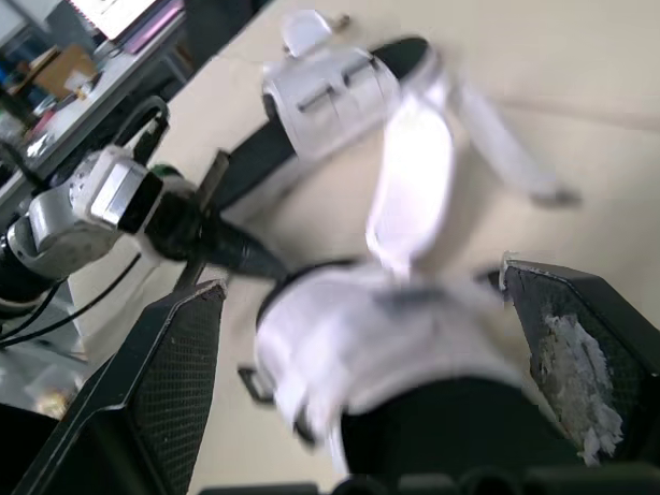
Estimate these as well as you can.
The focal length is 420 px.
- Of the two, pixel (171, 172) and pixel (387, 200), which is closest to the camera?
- Pixel (387, 200)
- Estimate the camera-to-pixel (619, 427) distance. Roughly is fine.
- ~6 cm
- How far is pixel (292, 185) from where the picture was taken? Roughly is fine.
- ~38 cm
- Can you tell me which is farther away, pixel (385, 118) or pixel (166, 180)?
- Pixel (385, 118)
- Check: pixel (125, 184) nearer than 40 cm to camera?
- Yes
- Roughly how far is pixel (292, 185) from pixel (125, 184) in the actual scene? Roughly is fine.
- ~17 cm
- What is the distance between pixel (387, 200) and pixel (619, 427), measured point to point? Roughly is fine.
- ~17 cm
